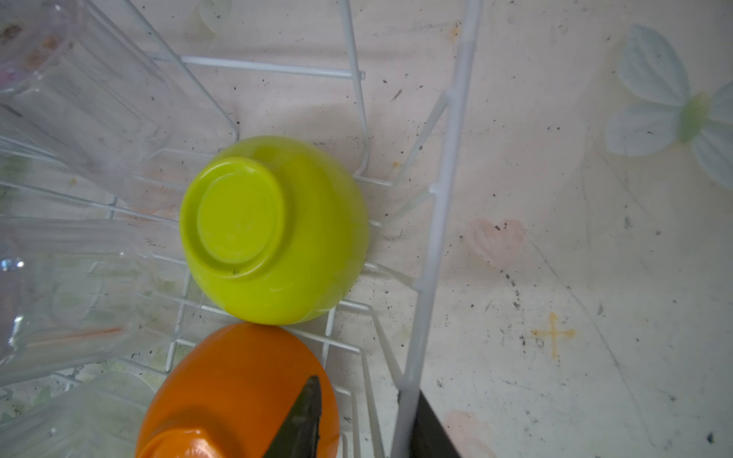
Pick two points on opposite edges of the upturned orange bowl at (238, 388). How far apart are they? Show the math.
Physical size ≈ 9.4 cm
Opposite edges: (159, 390), (333, 390)
Apparent size = 333 - 159 = 174 px
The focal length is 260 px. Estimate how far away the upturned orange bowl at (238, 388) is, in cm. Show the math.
Depth = focal length × physical size / apparent size = 260 × 9.4 / 174 = 14.0 cm
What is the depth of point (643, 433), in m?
0.155
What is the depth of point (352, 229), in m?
0.141
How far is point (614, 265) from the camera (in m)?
0.164
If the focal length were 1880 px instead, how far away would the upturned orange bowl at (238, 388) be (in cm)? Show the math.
Depth = focal length × physical size / apparent size = 1880 × 9.4 / 174 = 101.6 cm
